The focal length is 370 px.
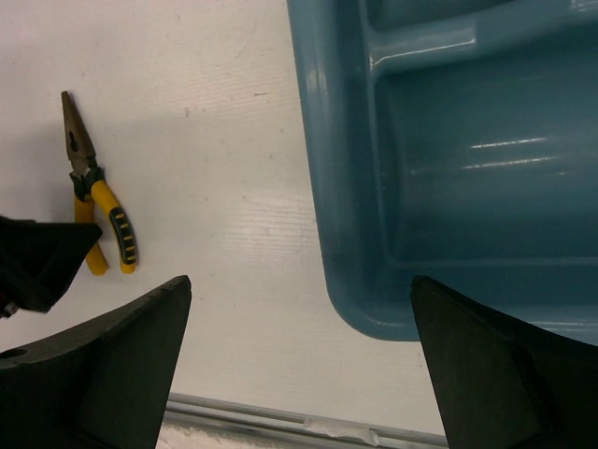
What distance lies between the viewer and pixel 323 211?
0.170 metres

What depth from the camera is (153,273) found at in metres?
0.334

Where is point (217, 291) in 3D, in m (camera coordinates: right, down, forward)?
(-0.075, 0.055, 0.317)

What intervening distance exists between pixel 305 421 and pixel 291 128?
256mm

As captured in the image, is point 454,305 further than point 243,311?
No

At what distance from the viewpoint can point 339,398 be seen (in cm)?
31.2

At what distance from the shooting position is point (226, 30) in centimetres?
25.2

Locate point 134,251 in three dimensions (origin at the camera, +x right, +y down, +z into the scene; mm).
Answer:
(-151, 21, 327)

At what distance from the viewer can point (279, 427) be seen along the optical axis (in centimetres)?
34.3

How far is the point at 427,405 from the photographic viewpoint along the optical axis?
0.944 feet

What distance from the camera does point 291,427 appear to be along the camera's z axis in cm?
33.9

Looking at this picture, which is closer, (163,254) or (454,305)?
(454,305)

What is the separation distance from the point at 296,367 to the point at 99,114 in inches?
10.63

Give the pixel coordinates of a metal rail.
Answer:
[280, 421]

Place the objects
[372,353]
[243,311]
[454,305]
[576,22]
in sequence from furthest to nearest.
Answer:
[243,311]
[372,353]
[576,22]
[454,305]

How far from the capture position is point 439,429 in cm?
29.1

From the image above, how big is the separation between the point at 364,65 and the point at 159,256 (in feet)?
0.792

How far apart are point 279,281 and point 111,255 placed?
6.68 inches
